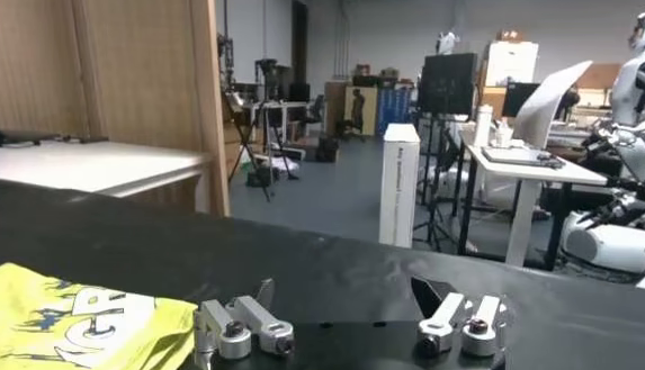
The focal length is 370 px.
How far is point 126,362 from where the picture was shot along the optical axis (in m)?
0.312

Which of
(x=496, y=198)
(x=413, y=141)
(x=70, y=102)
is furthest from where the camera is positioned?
(x=496, y=198)

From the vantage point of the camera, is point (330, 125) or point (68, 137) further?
point (330, 125)

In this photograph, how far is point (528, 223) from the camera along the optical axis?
4.480 ft

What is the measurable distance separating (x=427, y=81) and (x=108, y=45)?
1658 mm

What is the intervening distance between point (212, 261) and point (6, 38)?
80.68 inches

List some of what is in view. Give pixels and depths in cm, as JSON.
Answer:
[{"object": "shirt", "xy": [65, 330], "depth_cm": 34.5}]

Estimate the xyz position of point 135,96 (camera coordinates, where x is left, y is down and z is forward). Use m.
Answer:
(0.846, -0.401, 1.697)

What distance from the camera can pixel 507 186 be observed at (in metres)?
3.147

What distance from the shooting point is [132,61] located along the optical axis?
1663 mm

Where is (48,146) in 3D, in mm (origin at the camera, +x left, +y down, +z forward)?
(1033, -144, 1405)

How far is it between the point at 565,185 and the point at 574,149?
0.385 m

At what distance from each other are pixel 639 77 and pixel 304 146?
3.988 metres

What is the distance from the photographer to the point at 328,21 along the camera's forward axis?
23.678 ft

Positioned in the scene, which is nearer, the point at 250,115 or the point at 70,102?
the point at 70,102

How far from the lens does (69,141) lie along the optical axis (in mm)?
1535

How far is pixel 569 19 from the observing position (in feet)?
20.991

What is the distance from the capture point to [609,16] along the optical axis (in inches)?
245.80
